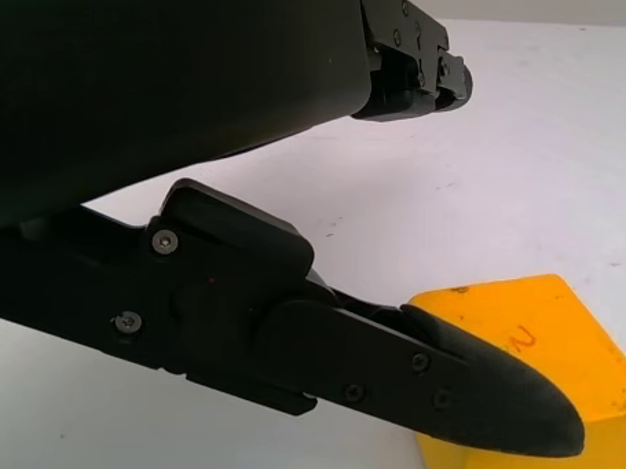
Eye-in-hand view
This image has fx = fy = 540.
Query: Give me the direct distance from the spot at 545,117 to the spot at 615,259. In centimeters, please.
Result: 13.4 centimeters
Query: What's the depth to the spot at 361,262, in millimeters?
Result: 245 millimeters
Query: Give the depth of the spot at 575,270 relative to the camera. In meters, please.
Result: 0.228 meters
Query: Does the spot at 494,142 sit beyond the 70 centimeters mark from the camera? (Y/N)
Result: N
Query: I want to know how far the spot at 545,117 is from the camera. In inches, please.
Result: 13.1 inches
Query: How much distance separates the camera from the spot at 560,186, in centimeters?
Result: 27.7 centimeters
